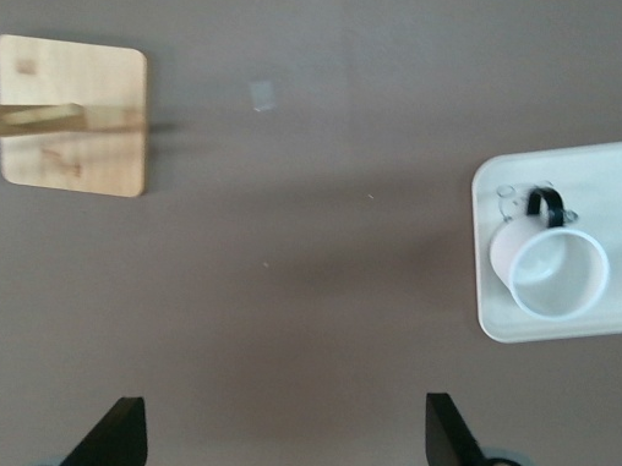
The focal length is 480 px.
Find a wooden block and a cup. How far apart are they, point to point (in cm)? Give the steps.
Wooden block: at (101, 159), depth ≈ 52.9 cm
Cup: at (552, 264), depth ≈ 54.1 cm
Offset in the image plane ≈ 52.6 cm
Depth offset = 54.1 − 52.9 = 1.2 cm
Total distance = √(offset in the image plane² + depth offset²) = √(52.6² + 1.2²) = 52.6 cm
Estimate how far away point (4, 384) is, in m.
0.611
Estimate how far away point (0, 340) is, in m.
0.596
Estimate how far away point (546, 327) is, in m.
0.557
